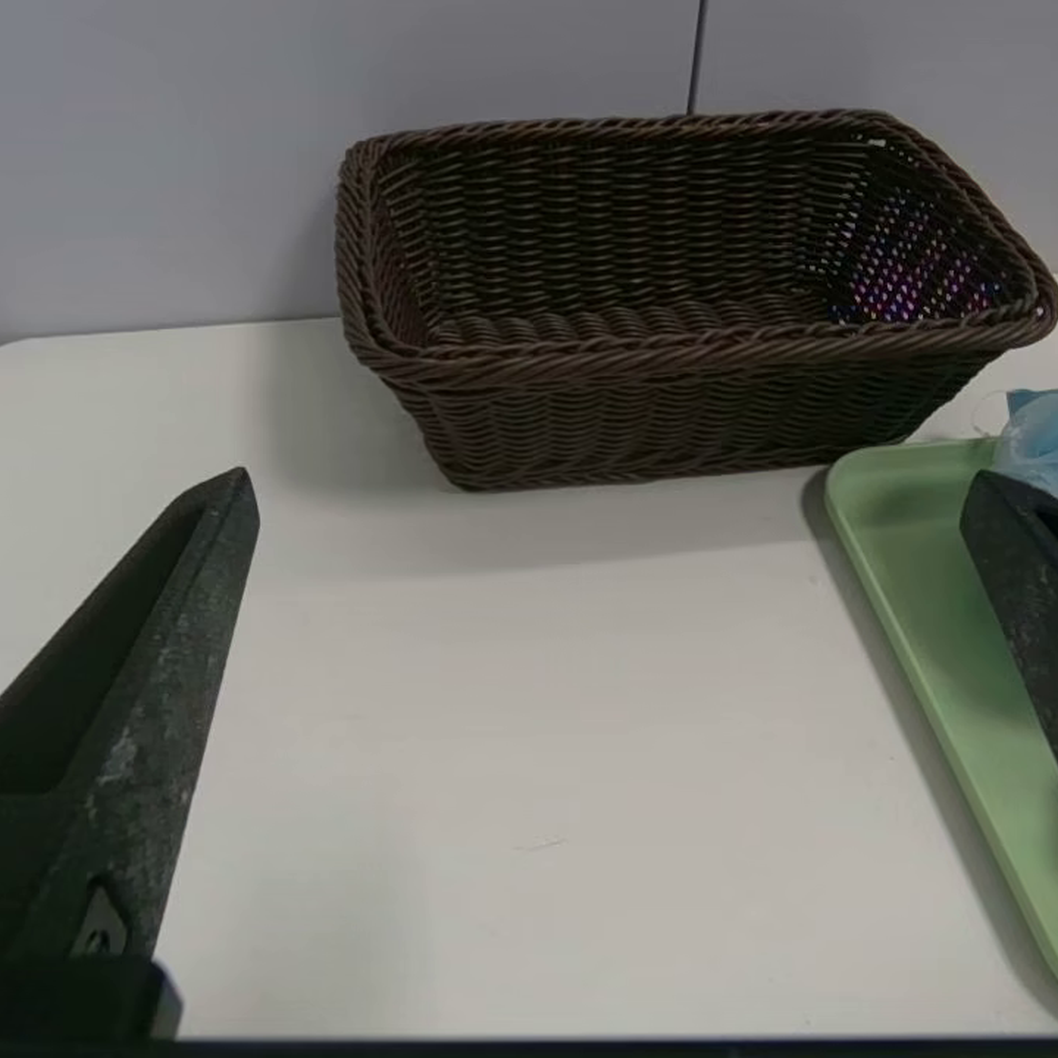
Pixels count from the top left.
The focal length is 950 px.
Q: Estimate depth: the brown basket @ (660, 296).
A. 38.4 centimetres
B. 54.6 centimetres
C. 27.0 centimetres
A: B. 54.6 centimetres
